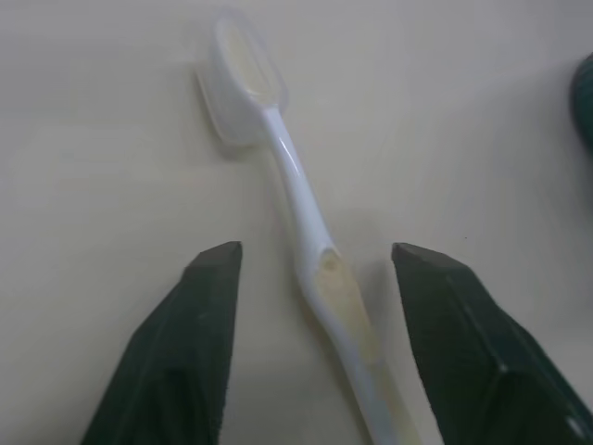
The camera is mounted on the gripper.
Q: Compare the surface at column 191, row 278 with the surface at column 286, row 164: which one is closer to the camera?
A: surface at column 191, row 278
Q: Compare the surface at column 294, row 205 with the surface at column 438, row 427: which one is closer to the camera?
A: surface at column 438, row 427
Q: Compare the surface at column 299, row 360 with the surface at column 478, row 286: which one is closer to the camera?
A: surface at column 478, row 286
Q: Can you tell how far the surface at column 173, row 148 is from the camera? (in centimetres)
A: 11
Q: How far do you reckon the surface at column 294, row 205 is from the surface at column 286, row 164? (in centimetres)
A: 1
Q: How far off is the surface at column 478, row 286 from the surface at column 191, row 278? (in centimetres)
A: 6
